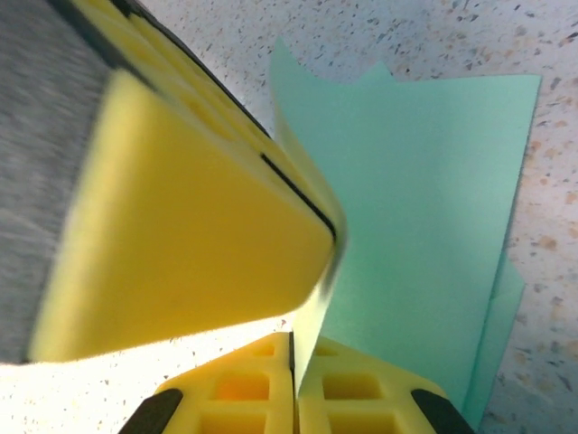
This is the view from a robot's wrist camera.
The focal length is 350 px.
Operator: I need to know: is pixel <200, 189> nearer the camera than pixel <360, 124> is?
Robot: yes
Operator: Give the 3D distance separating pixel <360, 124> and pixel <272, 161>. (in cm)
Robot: 7.7 cm
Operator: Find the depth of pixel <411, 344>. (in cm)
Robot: 9.7 cm
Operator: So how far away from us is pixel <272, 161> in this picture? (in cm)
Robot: 6.5 cm
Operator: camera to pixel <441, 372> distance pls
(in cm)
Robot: 9.1 cm
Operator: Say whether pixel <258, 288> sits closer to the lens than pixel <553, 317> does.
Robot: yes
